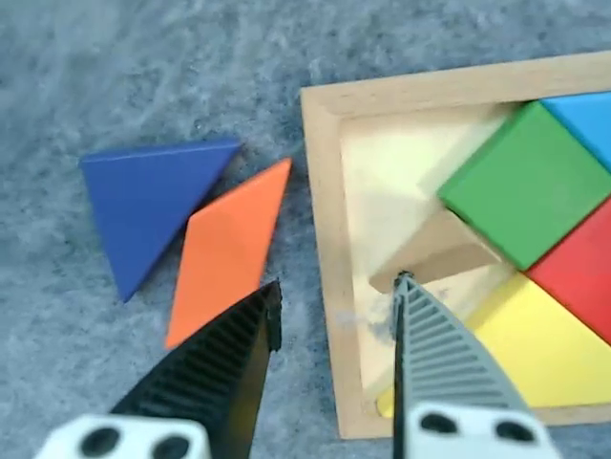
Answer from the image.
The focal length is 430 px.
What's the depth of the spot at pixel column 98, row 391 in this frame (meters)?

0.159 meters.

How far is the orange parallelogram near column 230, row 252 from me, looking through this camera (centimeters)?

13.0 centimeters.

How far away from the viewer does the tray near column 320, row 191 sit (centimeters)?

12.5 centimeters.

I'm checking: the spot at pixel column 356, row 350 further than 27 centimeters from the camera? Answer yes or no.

No.

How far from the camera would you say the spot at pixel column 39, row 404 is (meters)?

0.161 meters.

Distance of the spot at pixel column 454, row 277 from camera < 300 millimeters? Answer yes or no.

Yes.

